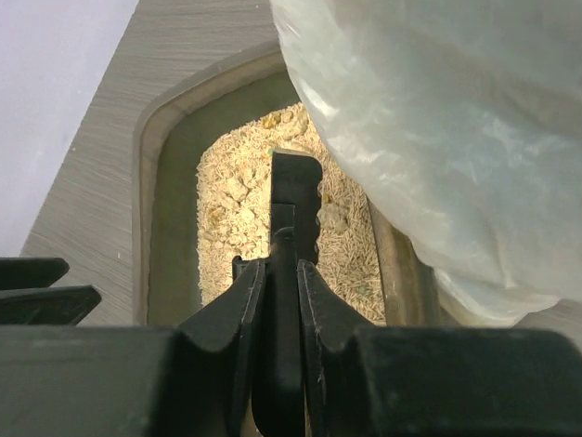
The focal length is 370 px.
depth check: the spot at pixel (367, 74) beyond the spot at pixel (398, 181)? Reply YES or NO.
NO
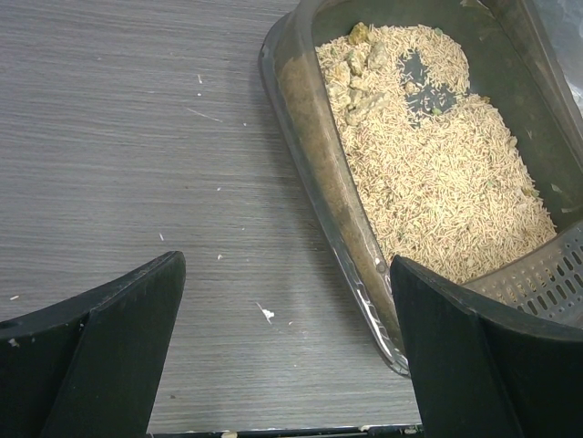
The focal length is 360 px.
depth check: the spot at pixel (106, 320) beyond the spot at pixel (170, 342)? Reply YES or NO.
NO
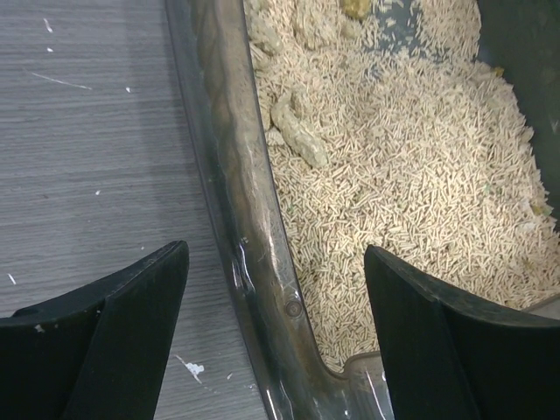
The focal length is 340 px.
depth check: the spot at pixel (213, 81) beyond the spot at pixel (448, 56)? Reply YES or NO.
NO
